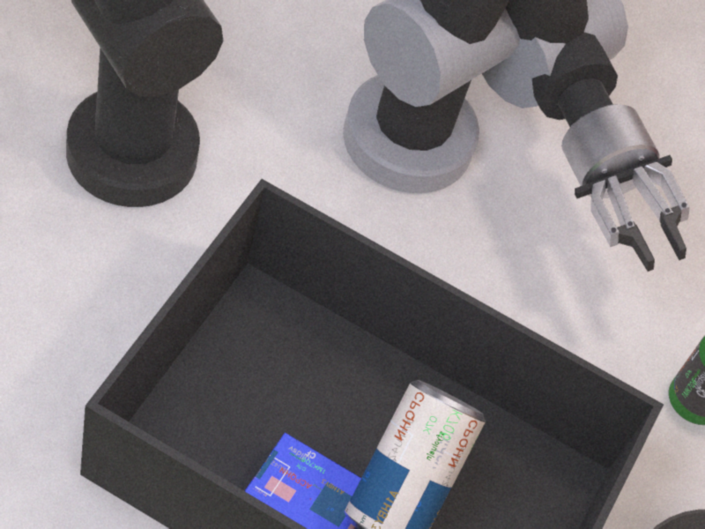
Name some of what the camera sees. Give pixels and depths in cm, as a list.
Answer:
- can (415, 461): 119.1 cm

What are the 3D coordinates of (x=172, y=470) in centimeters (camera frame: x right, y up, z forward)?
(-13.5, -15.5, 116.9)

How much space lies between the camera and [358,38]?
157.4 cm

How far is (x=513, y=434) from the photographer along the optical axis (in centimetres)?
135.1

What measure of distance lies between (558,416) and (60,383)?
1.385 ft

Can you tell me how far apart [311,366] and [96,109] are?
297mm

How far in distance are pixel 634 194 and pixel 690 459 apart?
28.7cm

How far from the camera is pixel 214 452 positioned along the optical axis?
1291 mm

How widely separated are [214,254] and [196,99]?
27.9 cm

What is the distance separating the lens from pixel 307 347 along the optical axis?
4.468 feet

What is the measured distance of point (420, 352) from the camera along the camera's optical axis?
136.3 cm

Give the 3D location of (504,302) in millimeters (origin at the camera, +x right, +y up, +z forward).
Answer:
(140, -35, 1428)

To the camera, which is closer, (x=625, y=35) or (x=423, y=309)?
(x=423, y=309)

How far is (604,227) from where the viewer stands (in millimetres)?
1321

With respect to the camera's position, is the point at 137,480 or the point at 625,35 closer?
the point at 137,480

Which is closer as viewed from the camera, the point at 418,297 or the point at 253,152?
the point at 418,297

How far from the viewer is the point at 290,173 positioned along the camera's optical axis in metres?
1.466

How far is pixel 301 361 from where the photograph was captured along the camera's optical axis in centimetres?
135.3
